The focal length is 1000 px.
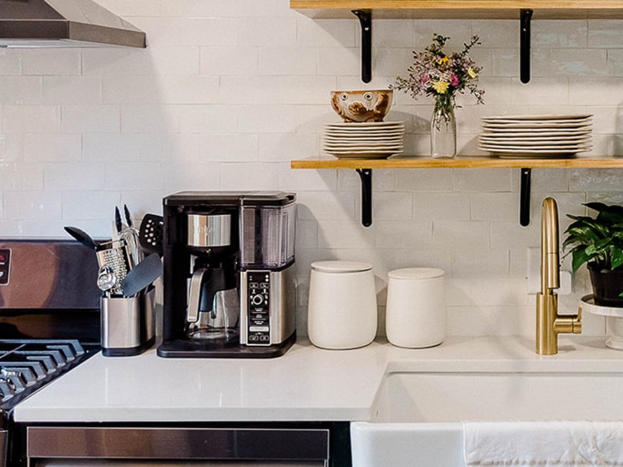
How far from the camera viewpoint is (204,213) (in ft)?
8.53

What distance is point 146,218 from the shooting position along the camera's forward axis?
8.96ft

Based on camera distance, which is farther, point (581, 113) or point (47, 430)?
point (581, 113)

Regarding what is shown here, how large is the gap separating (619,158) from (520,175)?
28 centimetres

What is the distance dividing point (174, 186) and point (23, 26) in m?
0.70

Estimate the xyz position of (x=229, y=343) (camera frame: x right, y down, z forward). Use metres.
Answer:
(-0.20, 0.28, 2.66)

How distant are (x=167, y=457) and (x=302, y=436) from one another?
0.95 feet

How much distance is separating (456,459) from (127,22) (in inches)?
57.3

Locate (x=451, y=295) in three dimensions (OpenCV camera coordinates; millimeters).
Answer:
(391, 172, 2797)

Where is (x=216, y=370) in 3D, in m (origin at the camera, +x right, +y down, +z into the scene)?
(-0.22, 0.33, 2.50)

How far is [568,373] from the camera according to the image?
254cm

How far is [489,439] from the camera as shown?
206 cm

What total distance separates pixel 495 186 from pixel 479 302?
1.07 ft

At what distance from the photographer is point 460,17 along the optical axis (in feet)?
8.72

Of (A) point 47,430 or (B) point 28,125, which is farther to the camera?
(B) point 28,125

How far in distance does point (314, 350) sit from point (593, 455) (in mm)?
857

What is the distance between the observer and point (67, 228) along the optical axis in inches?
109

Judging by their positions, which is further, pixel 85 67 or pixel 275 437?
pixel 85 67

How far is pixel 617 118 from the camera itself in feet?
8.73

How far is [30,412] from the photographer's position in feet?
7.30

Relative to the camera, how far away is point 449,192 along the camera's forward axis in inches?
109
